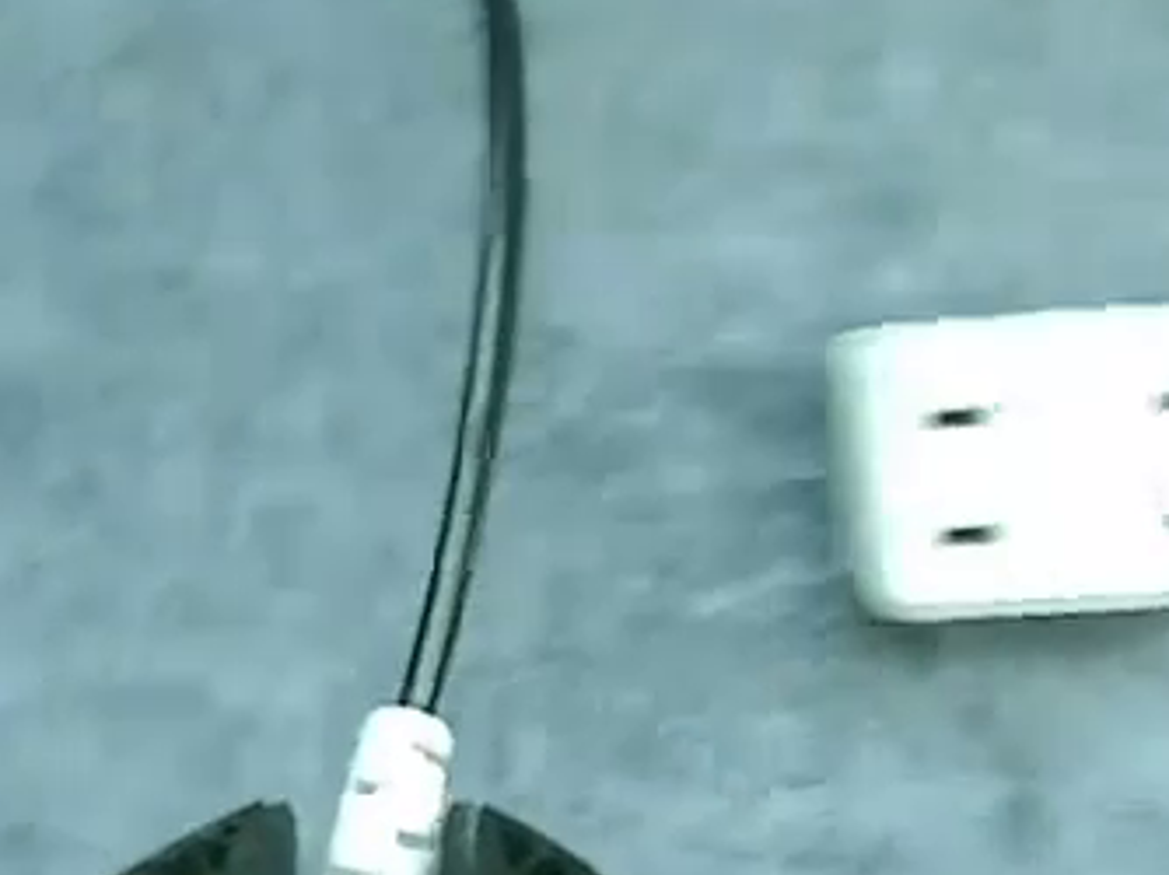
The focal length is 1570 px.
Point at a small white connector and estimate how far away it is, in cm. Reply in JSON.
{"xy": [1072, 456], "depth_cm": 15.9}
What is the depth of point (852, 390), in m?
0.167
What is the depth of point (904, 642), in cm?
18.1
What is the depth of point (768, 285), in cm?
18.2
